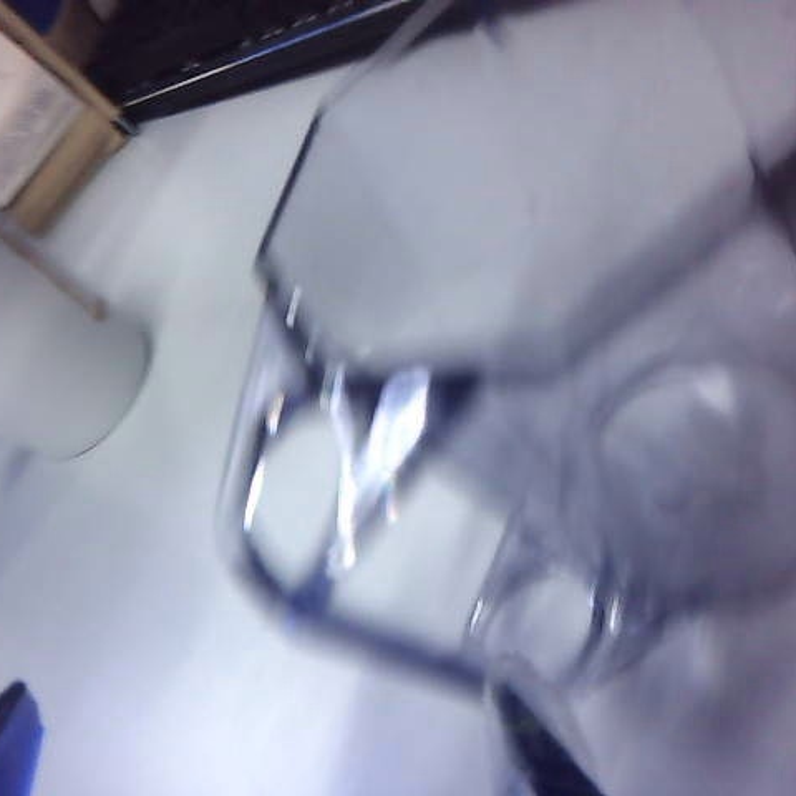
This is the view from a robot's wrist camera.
[request] Check whether the black keyboard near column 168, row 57 sits less than 58 cm away from the jaw tips.
(1) No (2) Yes
[reply] 2
